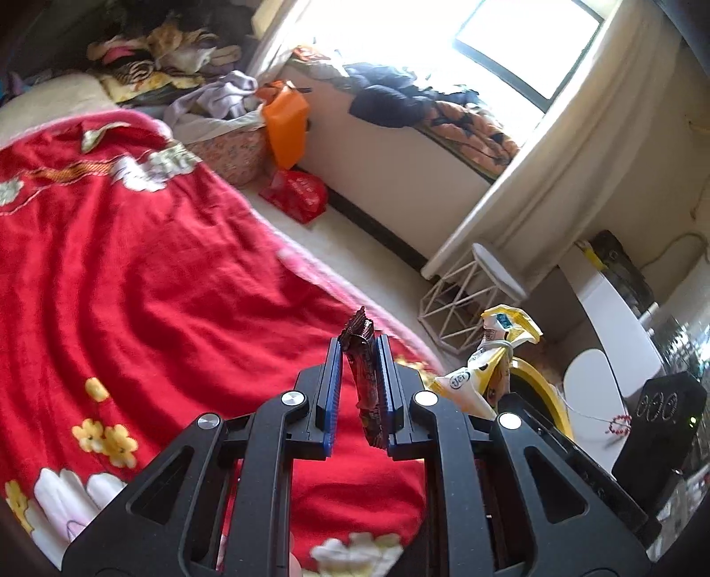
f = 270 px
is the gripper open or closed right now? it's nearly closed, pinching something between its jaws.
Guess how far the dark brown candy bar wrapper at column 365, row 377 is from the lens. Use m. 0.115
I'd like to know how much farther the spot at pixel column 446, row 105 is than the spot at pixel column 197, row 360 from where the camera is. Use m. 0.916
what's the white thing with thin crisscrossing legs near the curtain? it's a small stool or side table with a wire-style frame.
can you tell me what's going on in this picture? a black gripper holds a small dark wrapped item in a cluttered bedroom, with a red floral blanket on the bed, piles of clothes and a bright window in the background.
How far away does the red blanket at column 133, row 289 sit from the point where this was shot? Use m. 0.172
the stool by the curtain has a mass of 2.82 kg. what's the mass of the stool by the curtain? it's 2.82 kg.
